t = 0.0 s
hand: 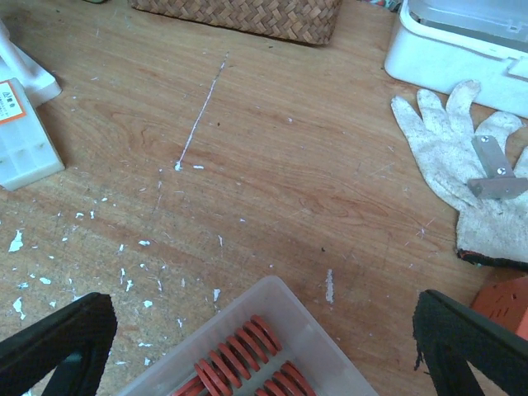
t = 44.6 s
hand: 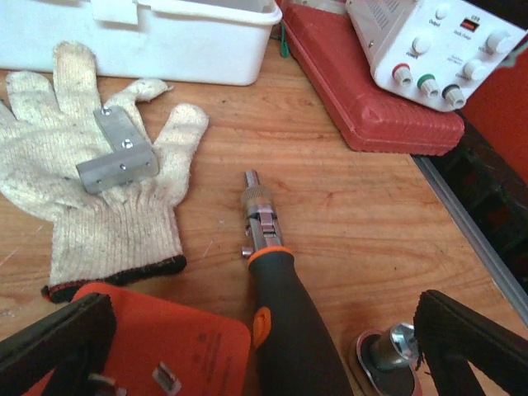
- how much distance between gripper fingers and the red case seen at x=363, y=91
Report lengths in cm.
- 23.7 cm.
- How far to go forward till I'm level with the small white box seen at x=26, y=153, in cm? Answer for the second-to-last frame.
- 18.5 cm.
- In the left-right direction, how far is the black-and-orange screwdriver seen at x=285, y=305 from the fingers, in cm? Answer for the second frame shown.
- Right by 0.9 cm.
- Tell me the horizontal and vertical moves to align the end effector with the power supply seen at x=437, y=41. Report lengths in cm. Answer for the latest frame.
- Right by 13.1 cm; up by 6.9 cm.
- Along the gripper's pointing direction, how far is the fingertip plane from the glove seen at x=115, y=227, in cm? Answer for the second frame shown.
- 8.0 cm.
